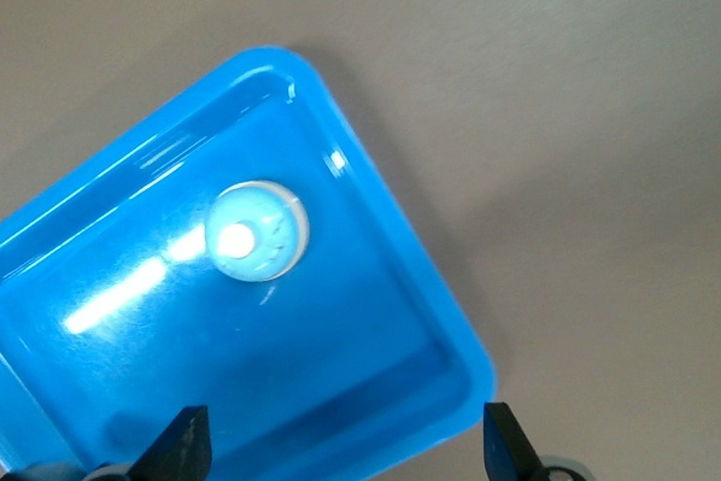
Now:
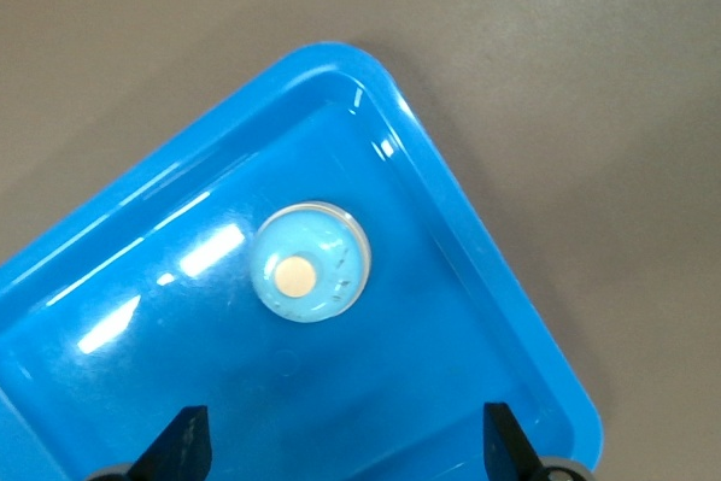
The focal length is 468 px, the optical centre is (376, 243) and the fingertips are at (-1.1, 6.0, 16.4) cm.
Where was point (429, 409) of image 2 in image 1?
[360, 358]
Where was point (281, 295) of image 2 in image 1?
[226, 257]
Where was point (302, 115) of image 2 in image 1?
[249, 106]
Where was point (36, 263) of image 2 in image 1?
[23, 227]
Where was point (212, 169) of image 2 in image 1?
[175, 149]
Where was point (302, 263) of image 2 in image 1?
[243, 230]
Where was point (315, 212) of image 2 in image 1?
[257, 189]
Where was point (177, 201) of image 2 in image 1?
[145, 177]
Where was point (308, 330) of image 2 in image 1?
[255, 291]
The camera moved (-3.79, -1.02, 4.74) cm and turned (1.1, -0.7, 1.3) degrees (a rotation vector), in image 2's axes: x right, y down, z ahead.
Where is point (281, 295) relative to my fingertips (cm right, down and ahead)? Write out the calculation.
Same point in image 1: (226, 257)
Lens distortion: small
Corrected for the turn = (226, 257) rotated by (-1.1, 0.7, -1.3) degrees = (233, 269)
Disparity in x = 233 - 281 = -48 px
Pixels from centre = 233 - 376 = -143 px
Depth = (focal length · move right - pixels from centre · move ahead) / disparity = (468 · (-3.79) - (-143) · 4.74) / (-48) = (-1773.72 - (-677.82)) / (-48) = -1095.9 / (-48) = 22.8 cm
Right of the camera = (x - centre x) · depth / focal length = (281 - 376) · 22.8 / 468 = -4.6 cm
Down from the camera = (y - centre y) · depth / focal length = (295 - 243) · 22.8 / 468 = 2.5 cm
Offset = (right, down, depth) - fingertips = (-4.6, 2.5, 22.8) - (-1.1, 6.0, 16.4) = (-3.5, -3.5, 6.4) cm
If I closed now, would that point be between the fingertips? no
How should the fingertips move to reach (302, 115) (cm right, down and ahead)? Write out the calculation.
Same point in image 1: (249, 106)
Lens distortion: small
Corrected for the turn = (249, 106) rotated by (-1.1, 0.7, -1.3) degrees = (253, 119)
Disparity in x = 253 - 302 = -49 px
Pixels from centre = 253 - 376 = -123 px
Depth = (focal length · move right - pixels from centre · move ahead) / disparity = (468 · (-3.79) - (-123) · 4.74) / (-49) = (-1773.72 - (-583.02)) / (-49) = -1190.7 / (-49) = 24.3 cm
Right of the camera = (x - centre x) · depth / focal length = (302 - 376) · 24.3 / 468 = -3.8 cm
Down from the camera = (y - centre y) · depth / focal length = (115 - 243) · 24.3 / 468 = -6.6 cm
Offset = (right, down, depth) - fingertips = (-3.8, -6.6, 24.3) - (-1.1, 6.0, 16.4) = (-2.7, -12.6, 7.9) cm
If I closed now, would that point be between the fingertips? no
